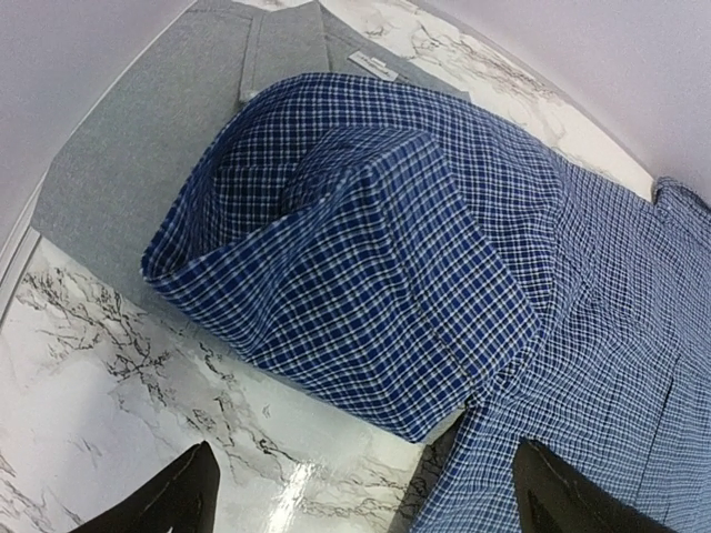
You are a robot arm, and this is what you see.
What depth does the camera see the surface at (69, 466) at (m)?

0.150 m

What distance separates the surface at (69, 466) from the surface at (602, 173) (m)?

0.480 m

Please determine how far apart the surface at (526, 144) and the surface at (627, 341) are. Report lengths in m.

0.180 m

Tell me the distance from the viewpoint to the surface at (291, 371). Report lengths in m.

0.151 m

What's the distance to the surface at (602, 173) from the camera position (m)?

0.306 m

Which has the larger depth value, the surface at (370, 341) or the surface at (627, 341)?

the surface at (627, 341)

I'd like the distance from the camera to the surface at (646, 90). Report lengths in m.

0.275 m

